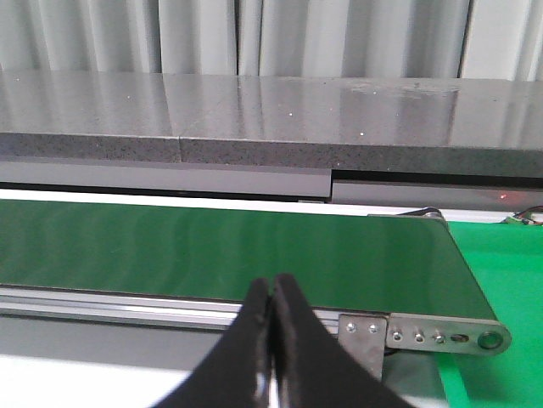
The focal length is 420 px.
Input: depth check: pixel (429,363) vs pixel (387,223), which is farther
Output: Pixel (387,223).
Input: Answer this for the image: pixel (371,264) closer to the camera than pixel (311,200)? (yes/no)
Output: Yes.
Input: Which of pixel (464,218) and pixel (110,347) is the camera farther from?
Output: Pixel (464,218).
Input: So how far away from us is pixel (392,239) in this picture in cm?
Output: 38.9 centimeters.
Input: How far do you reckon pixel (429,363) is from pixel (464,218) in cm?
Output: 28.9 centimeters.
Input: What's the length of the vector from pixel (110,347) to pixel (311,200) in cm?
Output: 35.8 centimeters.
